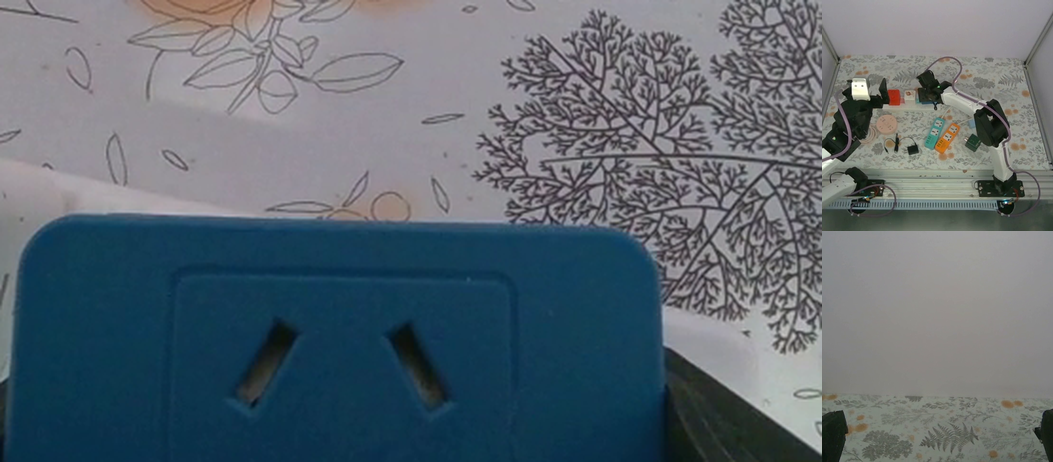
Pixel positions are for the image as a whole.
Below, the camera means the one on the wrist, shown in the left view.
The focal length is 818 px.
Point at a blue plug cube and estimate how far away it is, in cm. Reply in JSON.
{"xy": [334, 385], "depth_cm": 6.9}
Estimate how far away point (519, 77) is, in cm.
18.4
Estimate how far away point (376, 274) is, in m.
0.072
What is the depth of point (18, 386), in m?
0.069
